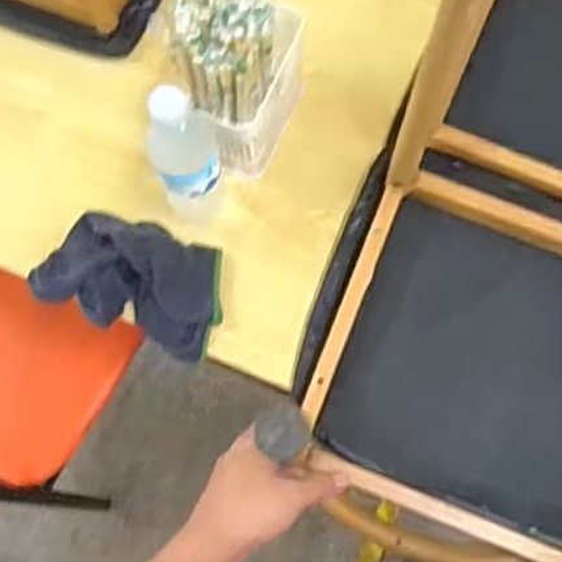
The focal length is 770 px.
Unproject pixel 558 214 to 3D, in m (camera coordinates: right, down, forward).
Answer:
(0.289, -0.069, 0.800)

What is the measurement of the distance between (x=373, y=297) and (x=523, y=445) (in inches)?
8.20

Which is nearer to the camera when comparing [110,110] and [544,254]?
[544,254]

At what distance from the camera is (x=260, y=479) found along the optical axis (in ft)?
1.910

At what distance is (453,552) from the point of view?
95.1cm

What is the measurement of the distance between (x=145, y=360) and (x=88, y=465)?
0.718 ft

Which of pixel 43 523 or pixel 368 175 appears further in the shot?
pixel 43 523

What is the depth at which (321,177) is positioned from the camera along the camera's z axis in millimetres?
843

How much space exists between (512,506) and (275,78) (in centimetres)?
48.3

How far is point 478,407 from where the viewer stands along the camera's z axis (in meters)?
0.769

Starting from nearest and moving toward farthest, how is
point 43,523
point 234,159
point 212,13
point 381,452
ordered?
point 212,13, point 381,452, point 234,159, point 43,523

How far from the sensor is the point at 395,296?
0.783 metres

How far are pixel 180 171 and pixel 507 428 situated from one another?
1.339 ft

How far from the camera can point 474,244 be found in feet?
2.589

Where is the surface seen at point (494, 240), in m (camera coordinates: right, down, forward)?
(0.219, -0.041, 0.788)

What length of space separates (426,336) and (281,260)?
0.578ft

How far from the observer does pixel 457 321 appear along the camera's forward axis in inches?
30.73

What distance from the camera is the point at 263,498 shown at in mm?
570

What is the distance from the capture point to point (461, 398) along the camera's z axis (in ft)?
2.535

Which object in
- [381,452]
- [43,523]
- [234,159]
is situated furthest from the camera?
[43,523]

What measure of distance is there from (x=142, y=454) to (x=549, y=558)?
0.893m

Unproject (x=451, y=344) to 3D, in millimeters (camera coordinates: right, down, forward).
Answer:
(172, 65, 779)

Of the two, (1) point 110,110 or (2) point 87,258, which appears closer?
(2) point 87,258
